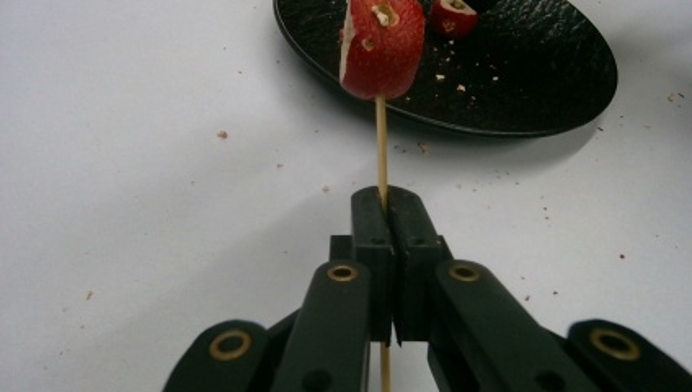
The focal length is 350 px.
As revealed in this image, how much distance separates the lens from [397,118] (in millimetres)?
188

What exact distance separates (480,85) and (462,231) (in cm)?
9.4

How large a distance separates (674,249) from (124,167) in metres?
0.248

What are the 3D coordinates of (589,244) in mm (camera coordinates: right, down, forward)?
(110, 22, 157)

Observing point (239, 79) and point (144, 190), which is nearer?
point (144, 190)

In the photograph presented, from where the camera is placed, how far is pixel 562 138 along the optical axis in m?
0.197

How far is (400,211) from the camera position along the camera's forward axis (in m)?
0.083

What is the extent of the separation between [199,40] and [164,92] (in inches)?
1.92

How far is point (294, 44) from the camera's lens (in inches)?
6.89

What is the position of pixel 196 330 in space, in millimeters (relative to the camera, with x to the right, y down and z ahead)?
(-49, 44, 115)

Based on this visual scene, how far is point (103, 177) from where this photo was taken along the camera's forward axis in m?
0.144

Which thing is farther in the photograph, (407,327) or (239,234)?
(239,234)

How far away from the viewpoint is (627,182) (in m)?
0.183

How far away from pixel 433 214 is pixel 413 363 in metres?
0.063

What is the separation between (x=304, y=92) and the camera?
191 mm

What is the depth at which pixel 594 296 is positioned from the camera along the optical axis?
142 mm

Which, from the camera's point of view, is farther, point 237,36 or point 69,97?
point 237,36

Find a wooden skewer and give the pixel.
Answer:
[379, 147]
